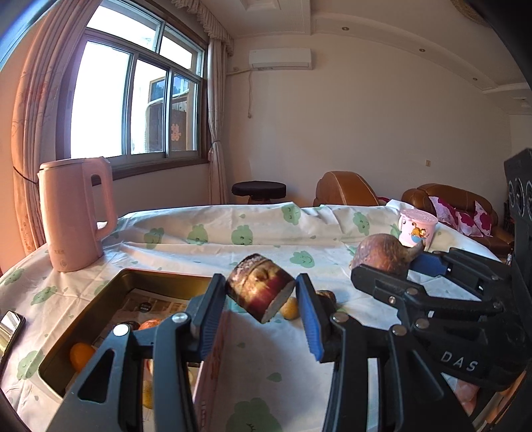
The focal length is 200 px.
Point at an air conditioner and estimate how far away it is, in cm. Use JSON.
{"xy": [281, 59], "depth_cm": 186.3}
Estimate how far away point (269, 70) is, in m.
2.040
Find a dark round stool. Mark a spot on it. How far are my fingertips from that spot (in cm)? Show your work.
Where the fingertips would meet: at (259, 280), depth ≈ 13.1 cm
Dark round stool: at (258, 190), depth ≈ 204.1 cm
Ahead = object depth - fingertip depth = 204.1 - 13.1 = 191.0 cm
Right of the fingertips ≈ -1.4 cm
Down from the fingertips ≈ -41.0 cm
Total distance = √(ahead² + right² + down²) = √(191.0² + (-1.4)² + (-41.0)²) = 195.4 cm
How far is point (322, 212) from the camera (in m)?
0.470
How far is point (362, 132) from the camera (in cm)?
208.5
